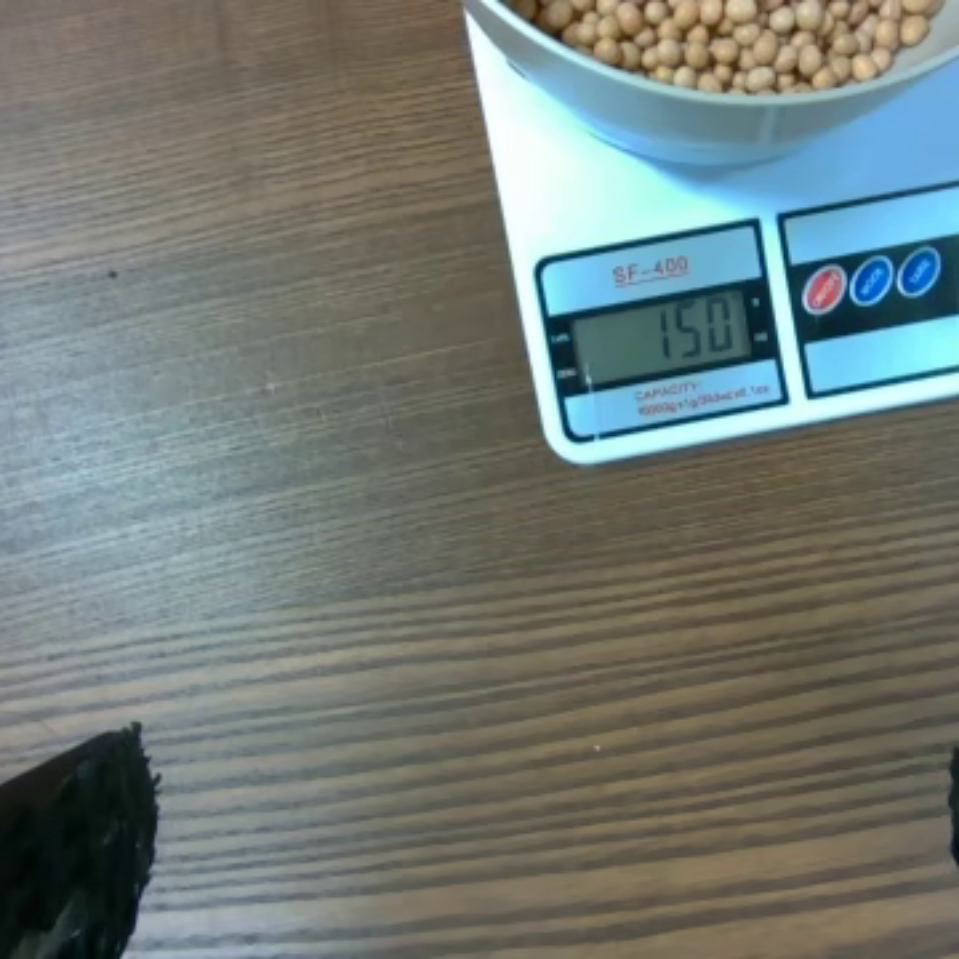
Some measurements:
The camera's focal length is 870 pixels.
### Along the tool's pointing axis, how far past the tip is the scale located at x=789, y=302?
18.3 centimeters.

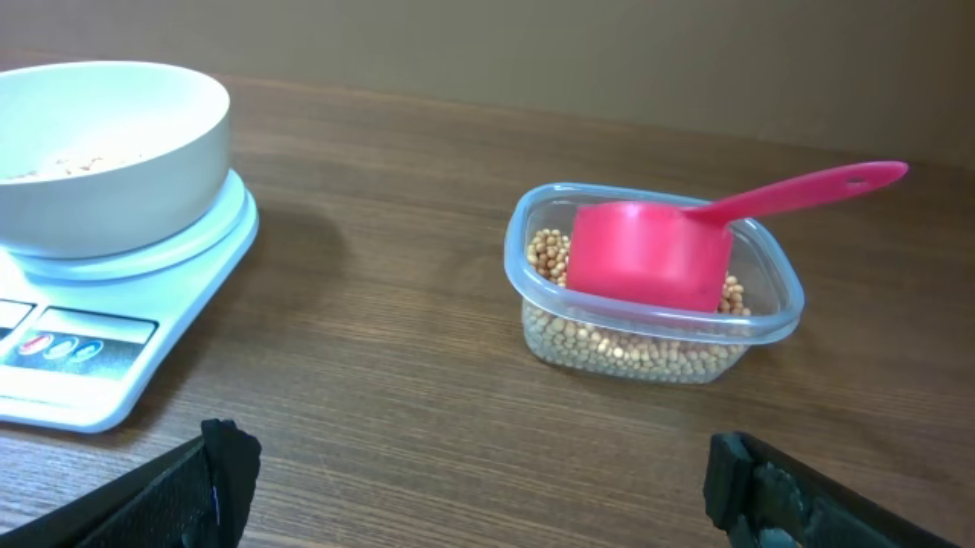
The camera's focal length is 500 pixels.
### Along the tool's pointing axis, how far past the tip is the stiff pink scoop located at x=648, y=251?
15.4 centimeters.

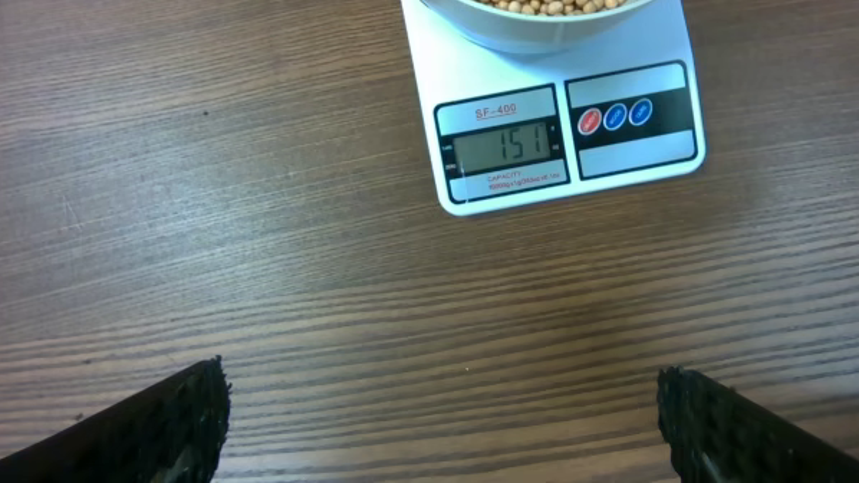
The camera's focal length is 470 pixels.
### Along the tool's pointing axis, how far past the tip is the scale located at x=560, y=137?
18.2 centimeters.

